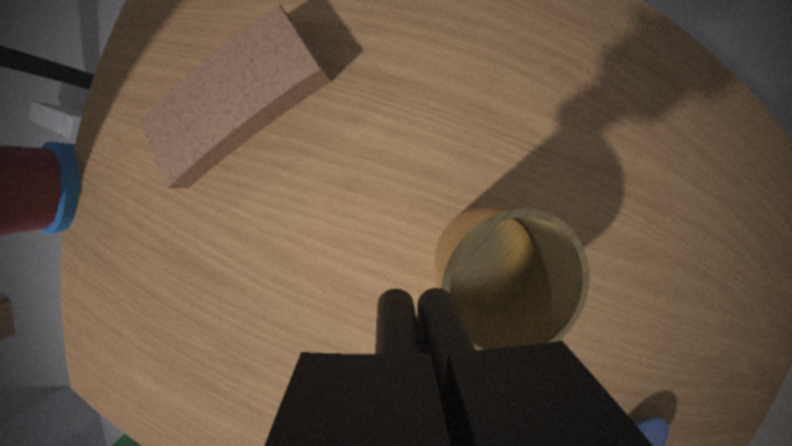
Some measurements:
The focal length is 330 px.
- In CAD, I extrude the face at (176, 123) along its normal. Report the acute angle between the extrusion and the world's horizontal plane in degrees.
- Approx. 90°
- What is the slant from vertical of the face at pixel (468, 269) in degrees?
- Approx. 90°
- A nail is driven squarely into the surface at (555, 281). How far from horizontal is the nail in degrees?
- Approx. 1°
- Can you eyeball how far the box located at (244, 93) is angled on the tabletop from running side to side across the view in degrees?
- Approx. 31°
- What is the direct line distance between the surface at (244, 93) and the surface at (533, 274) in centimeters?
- Approx. 20cm
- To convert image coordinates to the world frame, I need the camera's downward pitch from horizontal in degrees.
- Approx. 84°
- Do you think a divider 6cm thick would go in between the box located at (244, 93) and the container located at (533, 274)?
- Yes
